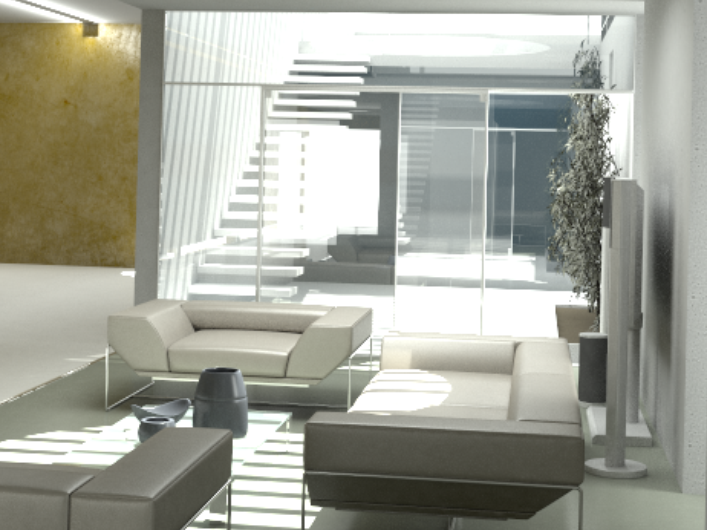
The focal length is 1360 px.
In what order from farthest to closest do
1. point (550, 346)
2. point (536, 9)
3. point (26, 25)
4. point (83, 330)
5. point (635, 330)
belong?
point (26, 25) → point (83, 330) → point (536, 9) → point (635, 330) → point (550, 346)

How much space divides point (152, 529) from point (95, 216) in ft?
48.6

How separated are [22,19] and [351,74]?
8713 mm

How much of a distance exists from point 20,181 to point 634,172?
10521mm

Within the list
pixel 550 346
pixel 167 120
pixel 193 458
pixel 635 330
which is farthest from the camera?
pixel 167 120

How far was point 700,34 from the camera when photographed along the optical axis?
637 centimetres

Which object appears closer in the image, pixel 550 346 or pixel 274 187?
pixel 550 346

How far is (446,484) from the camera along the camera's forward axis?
16.4 feet

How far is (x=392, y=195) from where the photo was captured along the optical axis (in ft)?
34.7

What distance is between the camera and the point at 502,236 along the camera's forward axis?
16.6 metres

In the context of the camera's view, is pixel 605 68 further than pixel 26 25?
No

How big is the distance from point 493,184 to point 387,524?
36.3 ft

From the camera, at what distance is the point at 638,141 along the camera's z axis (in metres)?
10.3

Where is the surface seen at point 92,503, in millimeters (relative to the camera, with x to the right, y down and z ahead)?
(-737, 668, 3895)

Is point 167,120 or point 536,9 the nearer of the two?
point 536,9

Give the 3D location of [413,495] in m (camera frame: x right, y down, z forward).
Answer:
(0.22, 0.84, 5.09)

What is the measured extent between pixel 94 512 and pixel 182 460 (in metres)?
0.49

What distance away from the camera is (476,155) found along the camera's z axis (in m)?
10.5

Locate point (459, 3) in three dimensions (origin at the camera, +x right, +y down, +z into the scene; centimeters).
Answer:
(78, -192, 986)

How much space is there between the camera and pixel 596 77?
1034 centimetres

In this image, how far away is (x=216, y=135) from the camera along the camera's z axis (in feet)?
35.3

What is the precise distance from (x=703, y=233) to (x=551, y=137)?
10132 mm

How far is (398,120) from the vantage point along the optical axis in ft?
34.5
